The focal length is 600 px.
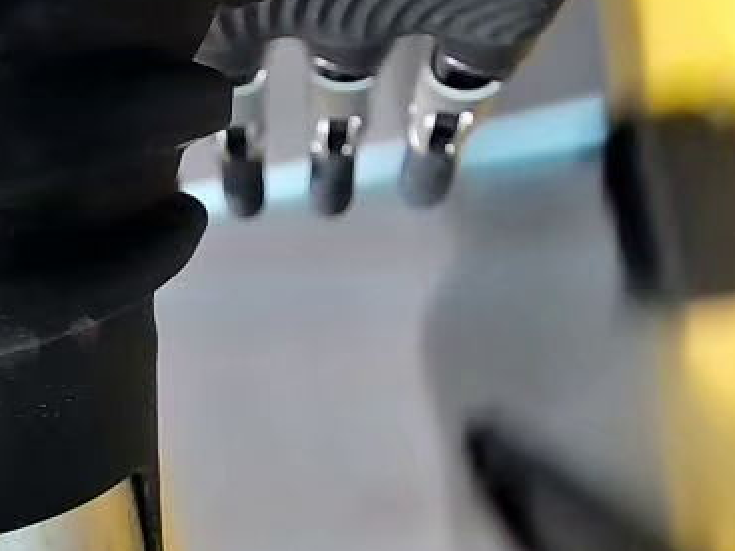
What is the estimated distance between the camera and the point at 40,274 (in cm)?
6.0

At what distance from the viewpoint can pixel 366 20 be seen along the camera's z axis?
0.339ft

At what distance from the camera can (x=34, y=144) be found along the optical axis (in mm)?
51

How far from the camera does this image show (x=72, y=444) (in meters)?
0.077

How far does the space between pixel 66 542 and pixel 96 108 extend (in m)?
0.063

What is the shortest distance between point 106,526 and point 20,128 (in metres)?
0.061

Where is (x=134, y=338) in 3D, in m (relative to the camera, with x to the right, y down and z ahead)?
(-0.031, 0.009, 0.078)

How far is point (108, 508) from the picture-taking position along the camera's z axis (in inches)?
3.30

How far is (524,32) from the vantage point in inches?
4.38

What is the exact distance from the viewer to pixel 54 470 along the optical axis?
7.7cm

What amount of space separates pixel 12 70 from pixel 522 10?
0.081 meters

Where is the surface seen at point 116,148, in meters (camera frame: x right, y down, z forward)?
(-0.025, -0.013, 0.057)

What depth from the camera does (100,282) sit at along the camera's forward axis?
64 millimetres

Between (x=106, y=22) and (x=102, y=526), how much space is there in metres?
0.069

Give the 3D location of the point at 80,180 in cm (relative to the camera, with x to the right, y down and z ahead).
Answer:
(-2.9, -1.0, 5.7)

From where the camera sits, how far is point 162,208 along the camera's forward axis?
0.069 meters
